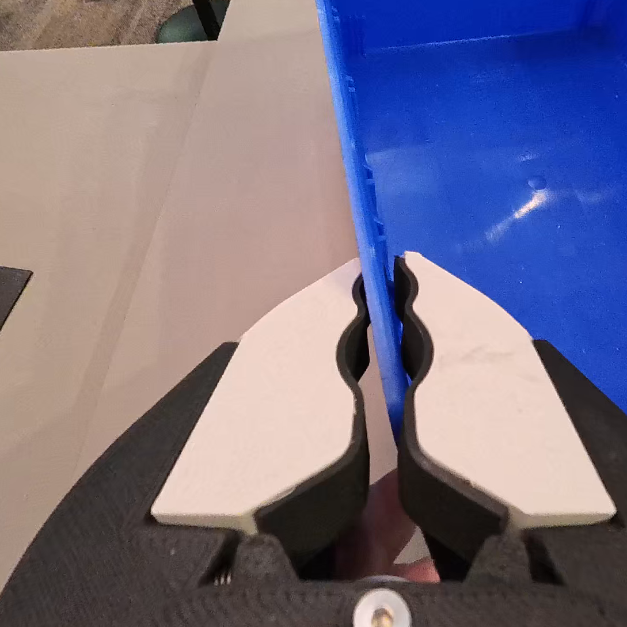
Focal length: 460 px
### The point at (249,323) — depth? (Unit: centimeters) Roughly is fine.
Roughly 24 cm.

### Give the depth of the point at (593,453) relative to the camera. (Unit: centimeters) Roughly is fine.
Around 7 cm.

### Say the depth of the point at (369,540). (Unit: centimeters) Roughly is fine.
It's roughly 18 cm from the lens.

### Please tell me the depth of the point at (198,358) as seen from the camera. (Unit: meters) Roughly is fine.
Roughly 0.23 m.

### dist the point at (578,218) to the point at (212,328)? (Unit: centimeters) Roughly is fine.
Just about 20 cm.

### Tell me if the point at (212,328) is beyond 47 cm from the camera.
no

